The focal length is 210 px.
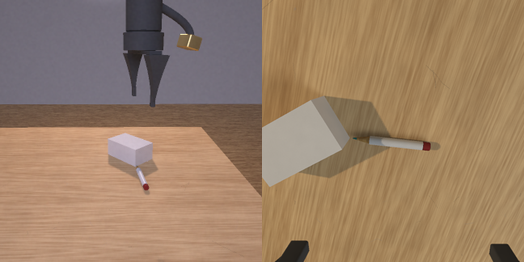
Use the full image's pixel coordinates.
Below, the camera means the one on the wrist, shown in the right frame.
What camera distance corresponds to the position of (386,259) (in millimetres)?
320

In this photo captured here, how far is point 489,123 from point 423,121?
3.21 inches

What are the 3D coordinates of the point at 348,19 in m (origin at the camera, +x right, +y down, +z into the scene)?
(-0.049, -0.122, 0.234)

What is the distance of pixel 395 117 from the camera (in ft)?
0.861

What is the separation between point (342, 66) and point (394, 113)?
3.22 inches

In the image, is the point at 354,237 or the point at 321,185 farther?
the point at 354,237

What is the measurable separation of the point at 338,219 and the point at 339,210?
0.015 metres

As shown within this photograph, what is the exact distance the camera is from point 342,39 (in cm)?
23.9

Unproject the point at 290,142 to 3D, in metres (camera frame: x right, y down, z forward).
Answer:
(-0.110, 0.012, 0.227)

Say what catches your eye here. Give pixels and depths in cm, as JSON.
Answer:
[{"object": "block", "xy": [295, 141], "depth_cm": 22.6}, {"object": "pen", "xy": [395, 142], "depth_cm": 26.0}]

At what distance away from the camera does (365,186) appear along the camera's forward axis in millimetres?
288

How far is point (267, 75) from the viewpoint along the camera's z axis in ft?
0.820

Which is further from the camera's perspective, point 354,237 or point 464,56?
point 354,237

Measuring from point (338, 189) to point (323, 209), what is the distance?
0.040 metres

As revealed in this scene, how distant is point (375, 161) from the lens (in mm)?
278

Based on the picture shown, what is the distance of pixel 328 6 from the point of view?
23.0 cm

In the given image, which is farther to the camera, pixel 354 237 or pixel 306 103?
pixel 354 237

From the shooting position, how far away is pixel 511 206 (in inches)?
11.63
